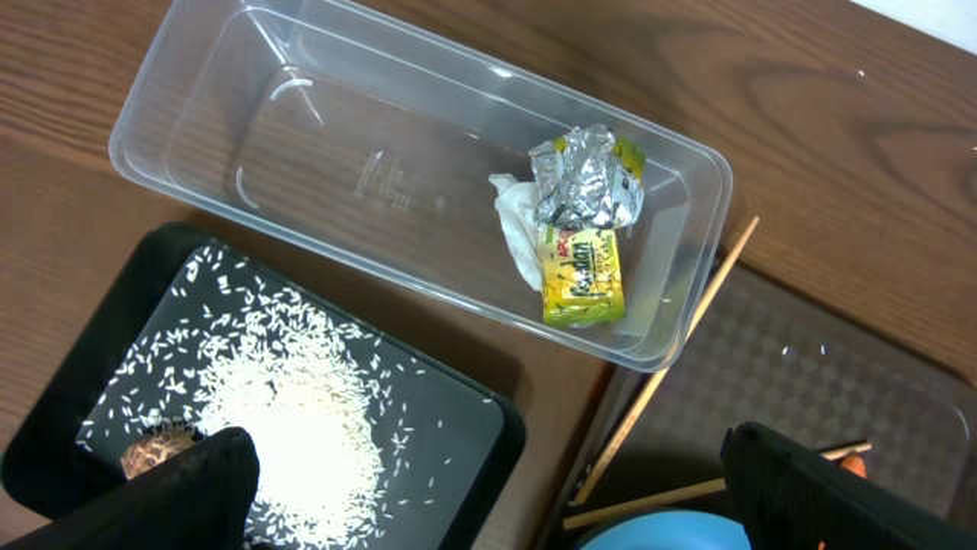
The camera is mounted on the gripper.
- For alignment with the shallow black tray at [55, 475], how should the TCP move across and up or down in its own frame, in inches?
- 10.9 in left and 7.1 in down
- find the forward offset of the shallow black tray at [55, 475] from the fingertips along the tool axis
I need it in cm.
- About 15.3 cm
